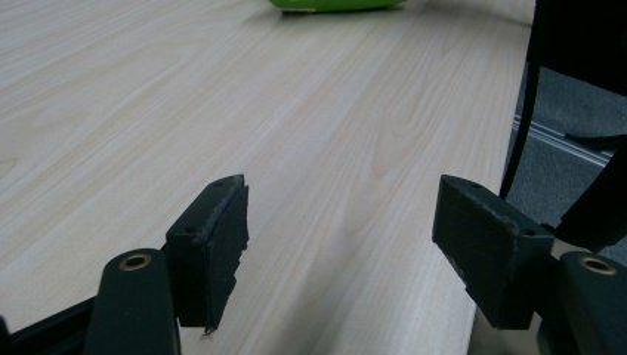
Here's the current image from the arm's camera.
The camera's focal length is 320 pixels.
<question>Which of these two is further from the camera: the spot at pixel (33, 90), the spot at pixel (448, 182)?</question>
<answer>the spot at pixel (33, 90)</answer>
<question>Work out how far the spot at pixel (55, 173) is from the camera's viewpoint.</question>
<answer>16.5 cm</answer>
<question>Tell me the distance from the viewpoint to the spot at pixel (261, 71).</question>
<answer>23.2 cm</answer>
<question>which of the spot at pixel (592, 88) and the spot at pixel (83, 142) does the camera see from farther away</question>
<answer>the spot at pixel (592, 88)</answer>
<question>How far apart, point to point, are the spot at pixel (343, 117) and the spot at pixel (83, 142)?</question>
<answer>15.5 cm</answer>
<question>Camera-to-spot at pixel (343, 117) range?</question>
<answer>21.4 cm</answer>
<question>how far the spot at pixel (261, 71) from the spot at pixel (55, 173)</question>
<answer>13.9 cm</answer>
